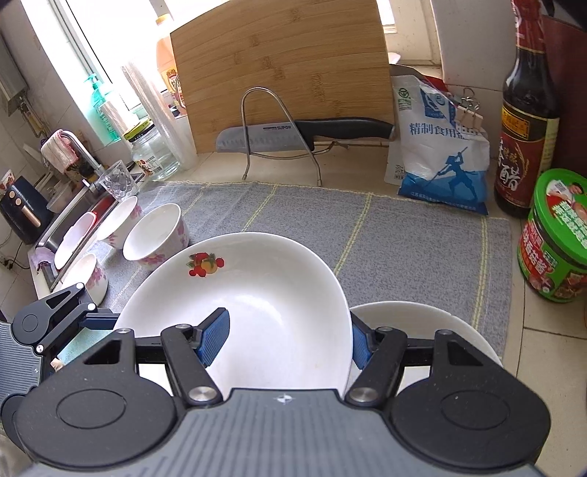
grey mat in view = Yes.
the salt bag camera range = 25.2 cm.
